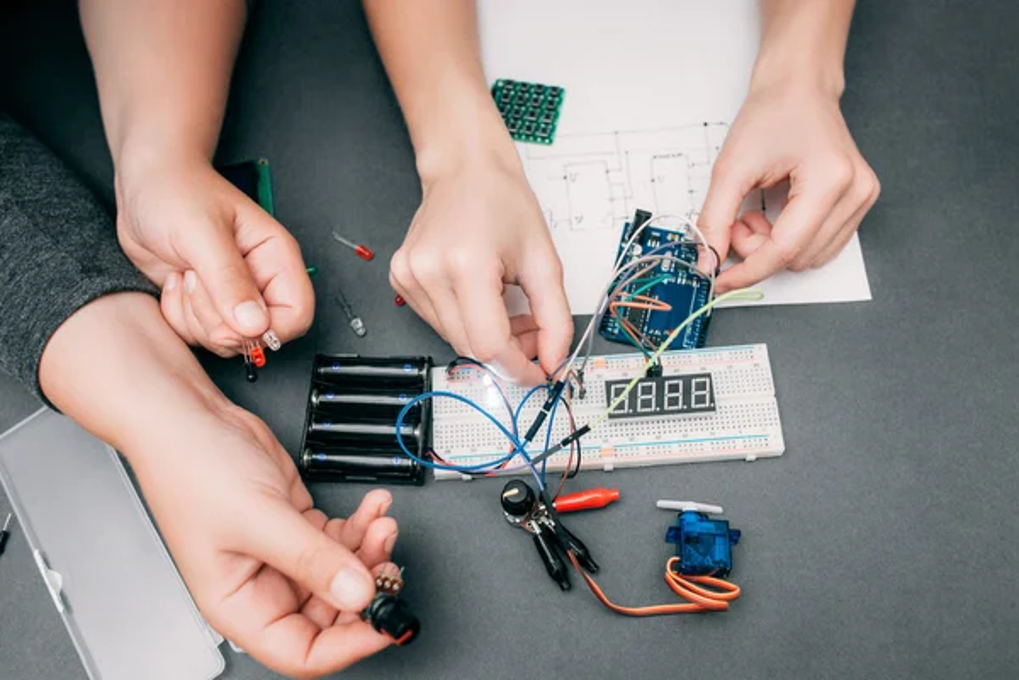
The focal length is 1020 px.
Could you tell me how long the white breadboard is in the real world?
The overall length of the white breadboard works out to 15.9 cm.
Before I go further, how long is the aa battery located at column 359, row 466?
Along its longest axis, the aa battery located at column 359, row 466 measures 5.6 cm.
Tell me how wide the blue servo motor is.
Edge to edge, the blue servo motor spans 2.9 cm.
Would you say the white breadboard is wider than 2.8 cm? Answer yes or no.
yes
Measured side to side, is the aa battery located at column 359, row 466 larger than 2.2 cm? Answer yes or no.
no
